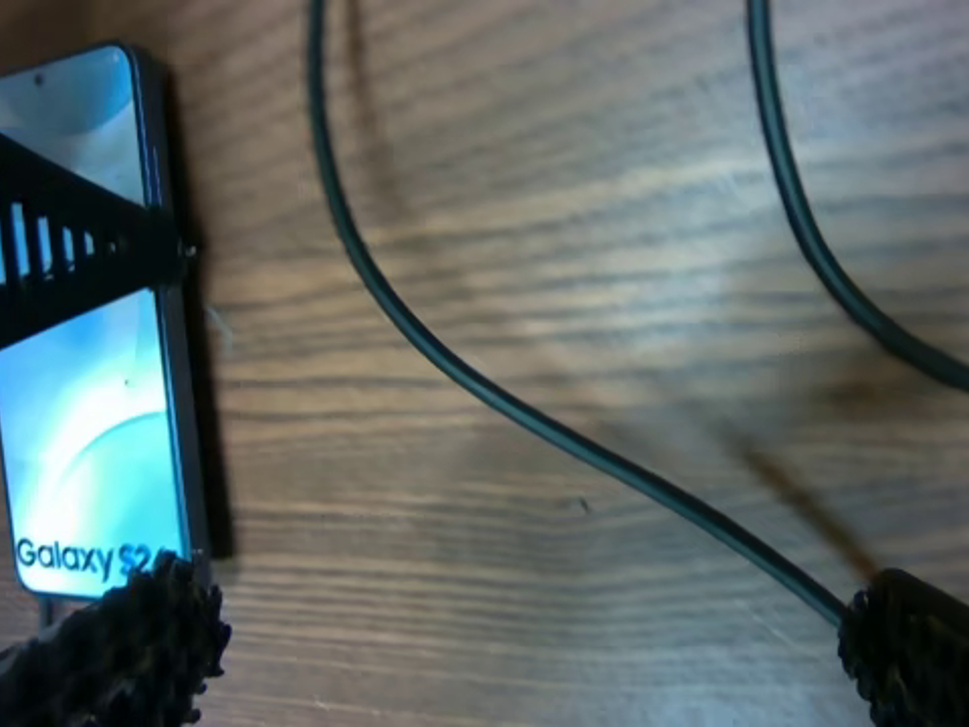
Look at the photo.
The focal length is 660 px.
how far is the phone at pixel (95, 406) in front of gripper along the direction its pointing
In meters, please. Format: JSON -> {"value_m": 0.091}
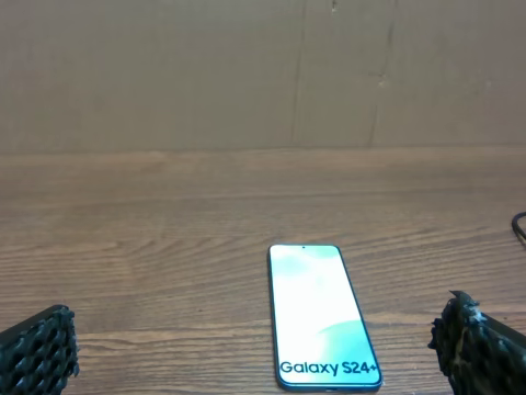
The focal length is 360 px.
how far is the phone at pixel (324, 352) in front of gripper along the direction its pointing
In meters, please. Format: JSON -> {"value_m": 0.119}
